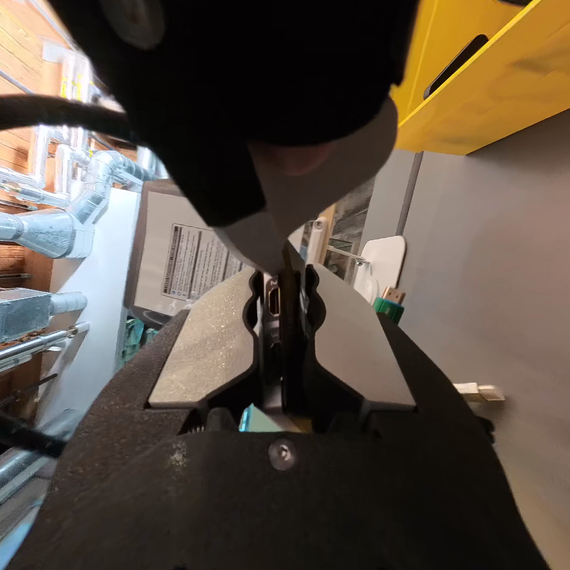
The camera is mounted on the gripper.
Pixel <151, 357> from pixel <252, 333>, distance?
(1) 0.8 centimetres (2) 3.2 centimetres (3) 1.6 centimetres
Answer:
2
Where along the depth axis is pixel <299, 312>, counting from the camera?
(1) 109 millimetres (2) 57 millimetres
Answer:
1
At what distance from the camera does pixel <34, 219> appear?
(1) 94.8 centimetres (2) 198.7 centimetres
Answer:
2
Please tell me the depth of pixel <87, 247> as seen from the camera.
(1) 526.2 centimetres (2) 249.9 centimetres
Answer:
2
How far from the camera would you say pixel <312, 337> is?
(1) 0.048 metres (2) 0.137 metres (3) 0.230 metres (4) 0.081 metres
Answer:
4
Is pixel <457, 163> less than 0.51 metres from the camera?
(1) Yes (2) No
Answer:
1
